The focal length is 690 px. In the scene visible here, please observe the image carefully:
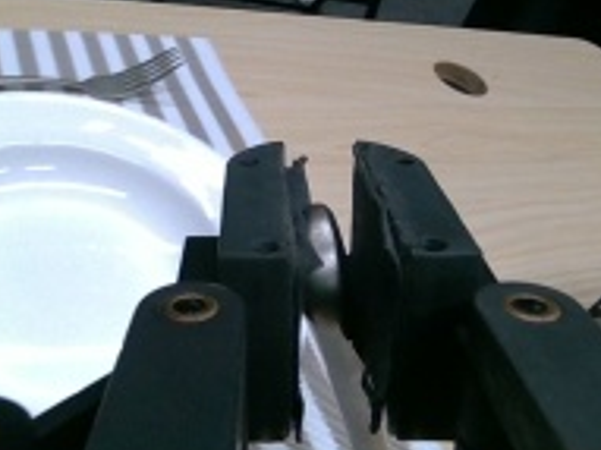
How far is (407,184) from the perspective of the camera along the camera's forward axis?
94mm

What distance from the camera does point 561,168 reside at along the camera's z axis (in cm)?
53.0

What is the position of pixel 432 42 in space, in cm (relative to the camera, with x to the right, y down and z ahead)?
(12.1, -16.7, 62.0)

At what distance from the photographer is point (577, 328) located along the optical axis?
6.9 cm

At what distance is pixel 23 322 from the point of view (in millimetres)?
287

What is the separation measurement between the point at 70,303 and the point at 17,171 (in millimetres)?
74

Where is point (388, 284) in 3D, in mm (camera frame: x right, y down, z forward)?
(10, 7, 83)

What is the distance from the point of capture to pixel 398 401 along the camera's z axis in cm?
8.5

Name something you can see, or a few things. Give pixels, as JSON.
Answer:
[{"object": "fork", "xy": [14, 80]}, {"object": "thin metal shaft", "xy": [322, 265]}]

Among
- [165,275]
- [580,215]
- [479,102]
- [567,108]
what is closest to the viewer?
[165,275]

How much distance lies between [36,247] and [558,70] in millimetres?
534

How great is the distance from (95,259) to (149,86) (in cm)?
15.0

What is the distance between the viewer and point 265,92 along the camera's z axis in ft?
1.556

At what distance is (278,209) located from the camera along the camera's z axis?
0.088 m

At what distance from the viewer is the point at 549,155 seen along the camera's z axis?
0.540 meters

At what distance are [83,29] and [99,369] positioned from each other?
0.269 metres

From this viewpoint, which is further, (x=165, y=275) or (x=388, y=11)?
(x=388, y=11)

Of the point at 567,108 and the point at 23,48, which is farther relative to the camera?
the point at 567,108
